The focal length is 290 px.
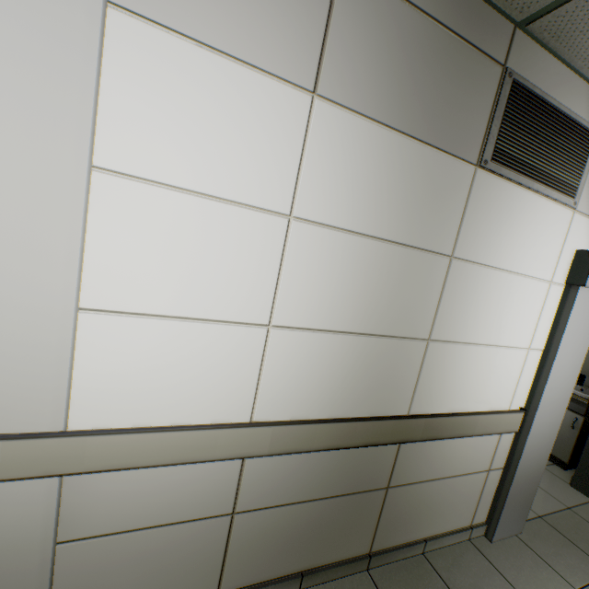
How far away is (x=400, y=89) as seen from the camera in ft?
4.42

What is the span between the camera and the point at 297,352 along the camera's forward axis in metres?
1.44

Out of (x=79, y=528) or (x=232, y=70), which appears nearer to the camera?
(x=232, y=70)

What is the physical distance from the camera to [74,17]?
878 millimetres

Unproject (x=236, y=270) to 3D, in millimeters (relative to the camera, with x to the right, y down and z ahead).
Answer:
(-247, -103, 1246)

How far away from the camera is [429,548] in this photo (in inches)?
85.9

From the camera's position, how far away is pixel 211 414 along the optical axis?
1343mm

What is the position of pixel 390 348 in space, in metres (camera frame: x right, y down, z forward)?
(0.54, 0.30, 1.66)

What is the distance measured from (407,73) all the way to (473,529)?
3194mm

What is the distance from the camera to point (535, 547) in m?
2.42

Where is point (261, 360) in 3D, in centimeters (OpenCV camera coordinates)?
(-15, 31, 138)

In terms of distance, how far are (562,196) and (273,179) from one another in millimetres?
1956

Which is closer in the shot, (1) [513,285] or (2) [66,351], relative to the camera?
(2) [66,351]

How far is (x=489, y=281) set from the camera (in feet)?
6.03

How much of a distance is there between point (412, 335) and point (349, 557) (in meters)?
1.51

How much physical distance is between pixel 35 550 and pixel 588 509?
4577 mm

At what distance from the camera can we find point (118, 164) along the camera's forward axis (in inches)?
40.2

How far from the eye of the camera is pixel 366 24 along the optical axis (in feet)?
4.04

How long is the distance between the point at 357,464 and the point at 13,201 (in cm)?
199

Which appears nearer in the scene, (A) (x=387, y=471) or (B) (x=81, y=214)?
(B) (x=81, y=214)

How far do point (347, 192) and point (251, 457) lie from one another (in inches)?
52.4

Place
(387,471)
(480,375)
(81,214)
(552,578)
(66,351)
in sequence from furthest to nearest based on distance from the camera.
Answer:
1. (552,578)
2. (480,375)
3. (387,471)
4. (66,351)
5. (81,214)

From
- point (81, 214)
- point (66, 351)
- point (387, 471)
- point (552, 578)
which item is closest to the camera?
point (81, 214)
